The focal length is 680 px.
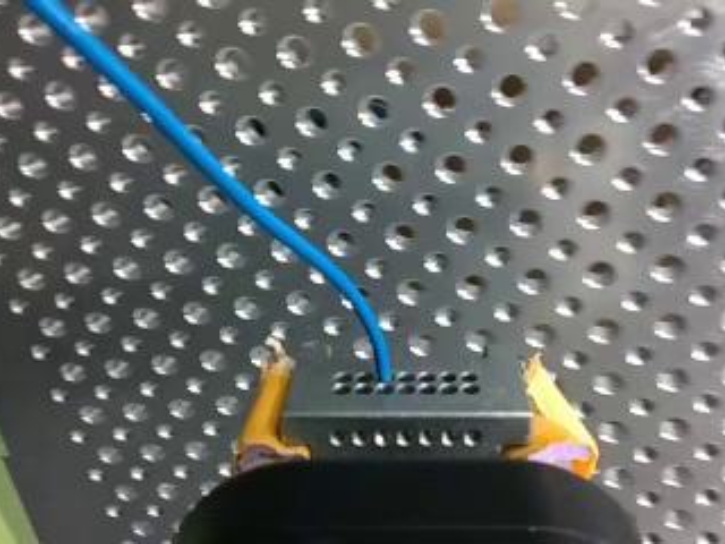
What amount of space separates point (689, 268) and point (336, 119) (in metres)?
0.117

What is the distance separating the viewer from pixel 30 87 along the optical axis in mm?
226

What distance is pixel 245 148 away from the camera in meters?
0.219

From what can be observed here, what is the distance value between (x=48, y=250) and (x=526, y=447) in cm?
20.3

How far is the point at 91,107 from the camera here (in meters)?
0.224

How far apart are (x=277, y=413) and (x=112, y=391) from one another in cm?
17.4

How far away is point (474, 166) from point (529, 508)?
5.67 inches

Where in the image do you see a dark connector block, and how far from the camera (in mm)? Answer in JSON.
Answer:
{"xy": [404, 413], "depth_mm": 112}

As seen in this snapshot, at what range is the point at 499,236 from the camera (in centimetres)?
21.4

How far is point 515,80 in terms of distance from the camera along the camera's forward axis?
0.196m

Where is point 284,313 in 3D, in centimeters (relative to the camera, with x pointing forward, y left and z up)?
(24.2, 2.8, -1.5)

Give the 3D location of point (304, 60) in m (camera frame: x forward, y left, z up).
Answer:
(0.205, 0.017, 0.063)

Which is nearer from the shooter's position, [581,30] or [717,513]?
[581,30]

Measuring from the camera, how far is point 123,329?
259 mm

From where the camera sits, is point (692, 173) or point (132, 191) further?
point (132, 191)

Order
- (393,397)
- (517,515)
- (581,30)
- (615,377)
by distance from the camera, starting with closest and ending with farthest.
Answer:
(517,515) → (393,397) → (581,30) → (615,377)

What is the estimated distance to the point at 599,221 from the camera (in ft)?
0.683

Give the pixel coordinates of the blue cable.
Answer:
[218,180]

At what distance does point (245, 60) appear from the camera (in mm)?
208
